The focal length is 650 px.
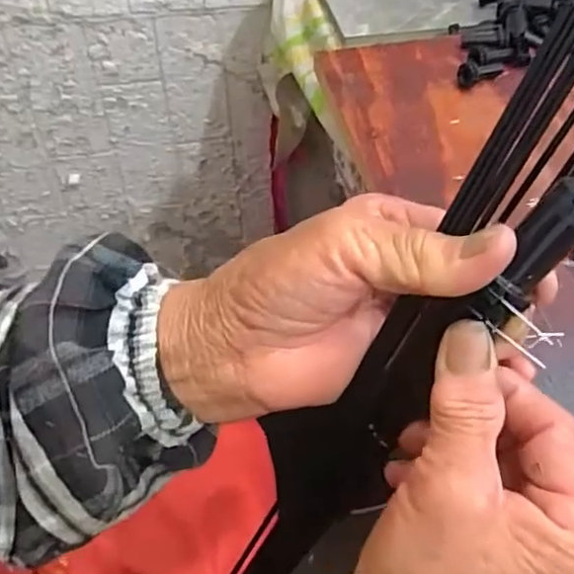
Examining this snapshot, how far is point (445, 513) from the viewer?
0.615 ft

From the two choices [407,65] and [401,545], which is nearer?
[401,545]

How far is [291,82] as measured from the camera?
0.650 metres

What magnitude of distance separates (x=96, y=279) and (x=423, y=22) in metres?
0.451

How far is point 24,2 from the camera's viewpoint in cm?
67.8

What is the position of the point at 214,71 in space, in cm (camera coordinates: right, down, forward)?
(-8.7, -26.3, 79.0)

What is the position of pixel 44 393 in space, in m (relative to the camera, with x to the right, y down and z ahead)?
(-0.085, 0.038, 0.236)

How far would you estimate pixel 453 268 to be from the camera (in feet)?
0.660

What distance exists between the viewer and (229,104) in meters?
0.838

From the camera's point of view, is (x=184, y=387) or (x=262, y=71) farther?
(x=262, y=71)

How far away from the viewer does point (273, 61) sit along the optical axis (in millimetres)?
758

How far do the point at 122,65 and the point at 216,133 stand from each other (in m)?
0.156

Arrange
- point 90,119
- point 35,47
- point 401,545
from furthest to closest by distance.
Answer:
1. point 90,119
2. point 35,47
3. point 401,545

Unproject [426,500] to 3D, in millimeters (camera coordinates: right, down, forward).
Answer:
(42, 63, 191)

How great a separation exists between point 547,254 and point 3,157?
2.552 feet

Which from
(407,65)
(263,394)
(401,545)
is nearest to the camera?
(401,545)

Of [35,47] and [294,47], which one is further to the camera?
[35,47]

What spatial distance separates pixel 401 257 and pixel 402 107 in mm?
303

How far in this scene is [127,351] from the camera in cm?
24.3

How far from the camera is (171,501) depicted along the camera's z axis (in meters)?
0.481

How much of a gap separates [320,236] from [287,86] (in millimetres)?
485

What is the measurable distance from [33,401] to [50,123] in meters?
0.644

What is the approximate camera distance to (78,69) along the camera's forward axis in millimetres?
751
